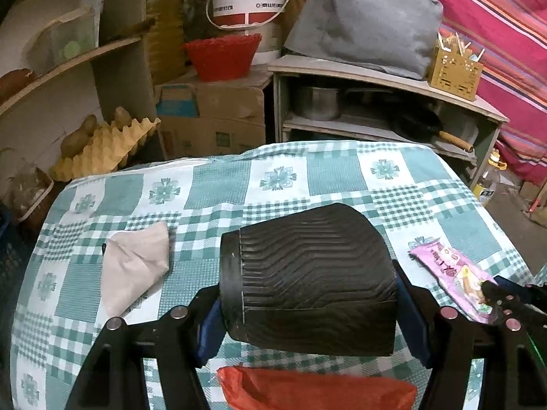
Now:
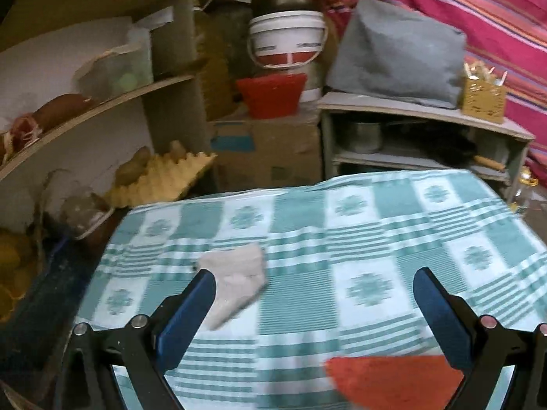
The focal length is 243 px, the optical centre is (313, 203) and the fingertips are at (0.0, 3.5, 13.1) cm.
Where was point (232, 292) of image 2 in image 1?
[130, 279]
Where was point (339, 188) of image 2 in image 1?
[268, 157]
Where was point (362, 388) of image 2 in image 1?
[259, 405]
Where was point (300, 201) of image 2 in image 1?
[221, 172]
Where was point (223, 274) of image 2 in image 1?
[125, 258]
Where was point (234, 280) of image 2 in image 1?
[133, 266]
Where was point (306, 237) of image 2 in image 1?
[220, 215]
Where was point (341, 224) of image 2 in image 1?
[262, 201]
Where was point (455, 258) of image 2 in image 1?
[399, 249]
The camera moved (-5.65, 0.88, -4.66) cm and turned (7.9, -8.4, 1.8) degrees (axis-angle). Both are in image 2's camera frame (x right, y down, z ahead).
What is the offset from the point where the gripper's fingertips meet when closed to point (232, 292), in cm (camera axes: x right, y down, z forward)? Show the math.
In image 1: (130, 279)
Lens distortion: too large to triangulate
Depth by eye ≈ 22.6 cm
Right of the camera ≈ -8.2 cm
Down from the camera ≈ 9.0 cm
From the fingertips = (right, down, depth) - fingertips = (-8.2, 9.0, 22.6) - (0.0, 3.5, 13.1) = (-8.2, 5.5, 9.5) cm
If I closed now, would that point be between the fingertips? no
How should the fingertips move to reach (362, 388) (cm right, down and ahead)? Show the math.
In image 1: (259, 405)
Lens distortion: too large to triangulate
Depth by eye ≈ 15.3 cm
Right of the camera ≈ 4.1 cm
Down from the camera ≈ 15.1 cm
From the fingertips = (right, down, depth) - fingertips = (4.1, 15.1, 15.3) - (0.0, 3.5, 13.1) = (4.1, 11.6, 2.2) cm
If I closed now, would that point be between the fingertips? no
